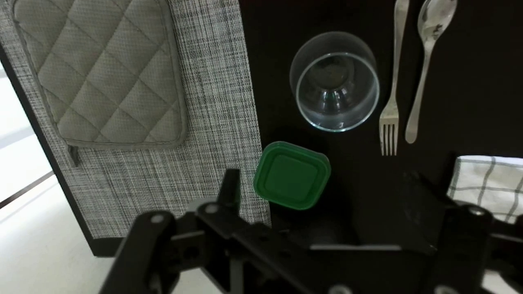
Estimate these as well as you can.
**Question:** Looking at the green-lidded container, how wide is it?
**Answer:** 9.1 centimetres

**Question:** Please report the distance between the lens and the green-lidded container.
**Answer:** 38.9 centimetres

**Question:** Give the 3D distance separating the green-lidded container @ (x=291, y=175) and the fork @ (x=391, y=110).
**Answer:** 14.6 centimetres

